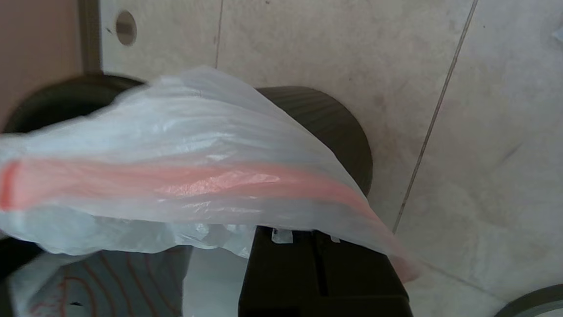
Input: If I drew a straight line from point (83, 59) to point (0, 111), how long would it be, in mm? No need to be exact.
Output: 162 millimetres
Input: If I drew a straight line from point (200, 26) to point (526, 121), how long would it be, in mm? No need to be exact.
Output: 419 millimetres
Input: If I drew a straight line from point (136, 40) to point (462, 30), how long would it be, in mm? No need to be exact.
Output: 504 millimetres
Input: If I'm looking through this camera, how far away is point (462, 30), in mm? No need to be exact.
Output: 296 millimetres
